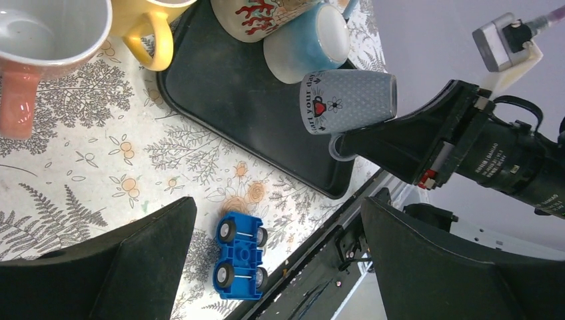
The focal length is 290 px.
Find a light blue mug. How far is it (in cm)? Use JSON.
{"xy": [313, 43], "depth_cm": 33.8}
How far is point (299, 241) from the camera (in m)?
0.440
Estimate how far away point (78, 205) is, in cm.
24.7
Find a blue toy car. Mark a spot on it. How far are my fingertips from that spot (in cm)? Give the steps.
Where the fingertips would meet: at (279, 199), depth: about 14.9 cm
Blue toy car: at (238, 256), depth: about 32.9 cm
Ahead = object depth - fingertip depth = 32.9 - 14.9 = 18.0 cm
Right of the fingertips: about -5.0 cm
Down from the fingertips: about 8.8 cm
Total distance = sqrt(ahead^2 + right^2 + down^2) = sqrt(18.0^2 + (-5.0)^2 + 8.8^2) = 20.7 cm
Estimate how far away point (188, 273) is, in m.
0.316
